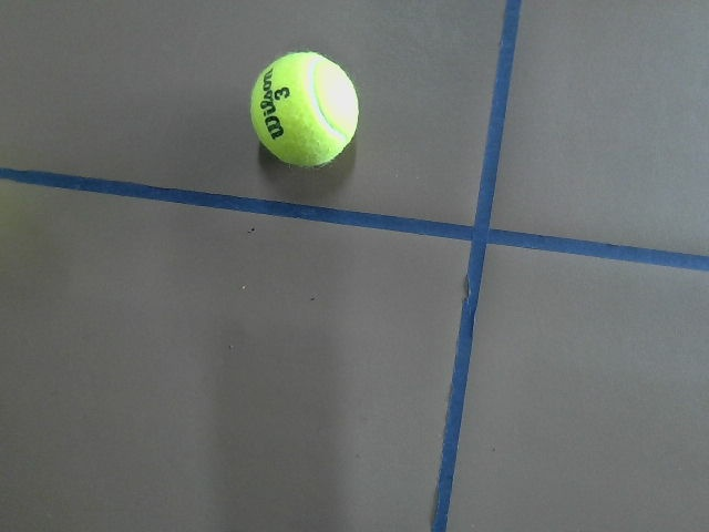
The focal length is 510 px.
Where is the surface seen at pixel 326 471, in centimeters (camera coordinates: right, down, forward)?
(-2.1, 14.7, 36.4)

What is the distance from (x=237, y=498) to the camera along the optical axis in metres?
0.368

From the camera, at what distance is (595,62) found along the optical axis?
34.7 cm

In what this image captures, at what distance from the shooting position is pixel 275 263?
363 mm

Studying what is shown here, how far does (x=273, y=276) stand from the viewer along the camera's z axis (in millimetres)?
363

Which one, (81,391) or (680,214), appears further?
(81,391)

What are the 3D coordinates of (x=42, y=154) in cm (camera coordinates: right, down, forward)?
(-22.7, -7.9, 37.0)

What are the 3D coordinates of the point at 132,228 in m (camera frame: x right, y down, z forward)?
(-0.160, -0.025, 0.368)

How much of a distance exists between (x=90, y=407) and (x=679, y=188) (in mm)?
442

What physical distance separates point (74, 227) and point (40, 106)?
0.091m

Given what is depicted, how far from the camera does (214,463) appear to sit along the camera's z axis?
0.369m

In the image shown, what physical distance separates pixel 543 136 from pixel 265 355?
0.806 ft

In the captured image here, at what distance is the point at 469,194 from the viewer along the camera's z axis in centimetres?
35.4

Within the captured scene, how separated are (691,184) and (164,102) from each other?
369 millimetres

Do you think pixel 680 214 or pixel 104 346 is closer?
pixel 680 214

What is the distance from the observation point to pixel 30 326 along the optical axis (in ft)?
1.226

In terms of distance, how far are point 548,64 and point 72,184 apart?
34.6 cm

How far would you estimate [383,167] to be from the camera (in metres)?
0.357

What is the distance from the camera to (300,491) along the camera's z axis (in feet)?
1.200

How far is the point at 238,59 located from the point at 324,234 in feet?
0.451
